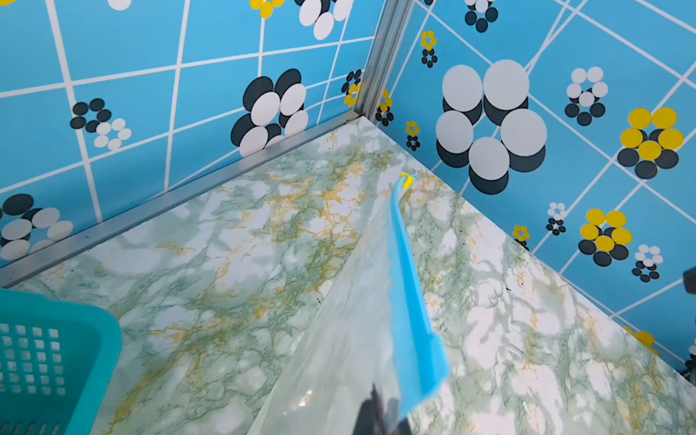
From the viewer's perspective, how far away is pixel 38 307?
0.32 m

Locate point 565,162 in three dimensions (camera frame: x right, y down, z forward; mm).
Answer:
(359, -85, 625)

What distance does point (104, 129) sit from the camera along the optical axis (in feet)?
1.45

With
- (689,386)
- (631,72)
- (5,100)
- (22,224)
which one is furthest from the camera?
(689,386)

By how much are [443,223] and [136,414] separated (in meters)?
0.47

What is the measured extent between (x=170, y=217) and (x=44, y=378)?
208 mm

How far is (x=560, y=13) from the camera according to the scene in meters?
0.54

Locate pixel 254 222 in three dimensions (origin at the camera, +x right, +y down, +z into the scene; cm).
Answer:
(-12.3, 0.4, 54.9)

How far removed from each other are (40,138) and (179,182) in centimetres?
19.1

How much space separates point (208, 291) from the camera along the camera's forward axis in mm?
472

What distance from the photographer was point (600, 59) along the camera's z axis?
0.53 m

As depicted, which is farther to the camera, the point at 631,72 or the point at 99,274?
the point at 631,72

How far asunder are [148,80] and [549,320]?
611mm

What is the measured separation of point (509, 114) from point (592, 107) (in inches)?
4.94

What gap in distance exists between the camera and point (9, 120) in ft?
1.20

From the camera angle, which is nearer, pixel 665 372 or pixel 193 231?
pixel 193 231

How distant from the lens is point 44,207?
1.472ft

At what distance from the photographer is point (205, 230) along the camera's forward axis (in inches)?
20.49

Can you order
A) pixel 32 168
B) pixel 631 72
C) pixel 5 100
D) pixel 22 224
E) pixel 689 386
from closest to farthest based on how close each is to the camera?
1. pixel 5 100
2. pixel 32 168
3. pixel 22 224
4. pixel 631 72
5. pixel 689 386

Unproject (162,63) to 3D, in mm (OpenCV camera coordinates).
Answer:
(-200, -159, 441)

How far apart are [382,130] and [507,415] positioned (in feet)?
1.80

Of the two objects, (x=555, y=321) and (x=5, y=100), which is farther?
(x=555, y=321)

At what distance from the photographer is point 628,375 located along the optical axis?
56.1cm
